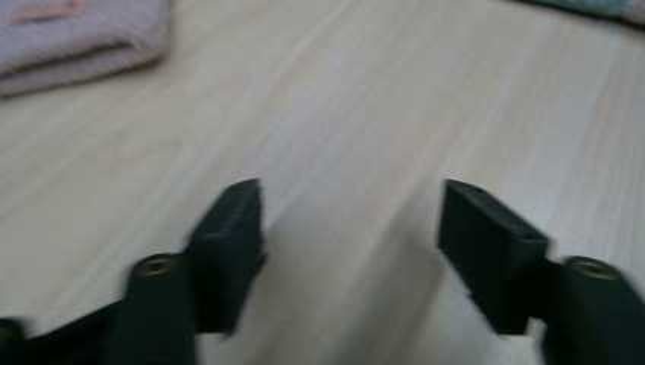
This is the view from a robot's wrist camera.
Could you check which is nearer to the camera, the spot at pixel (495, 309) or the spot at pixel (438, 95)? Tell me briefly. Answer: The spot at pixel (495, 309).
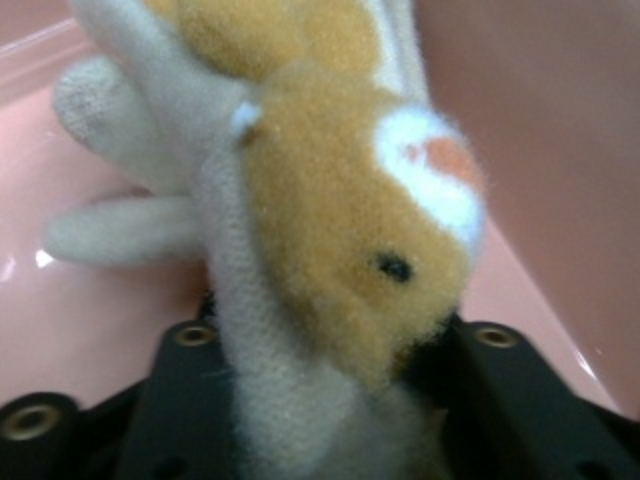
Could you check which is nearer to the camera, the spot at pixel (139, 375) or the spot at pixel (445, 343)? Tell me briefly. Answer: The spot at pixel (445, 343).
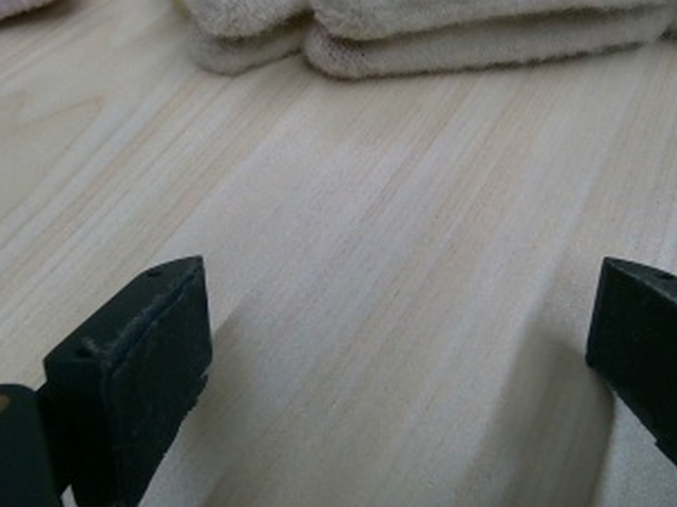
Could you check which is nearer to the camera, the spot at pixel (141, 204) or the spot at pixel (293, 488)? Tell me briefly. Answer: The spot at pixel (293, 488).
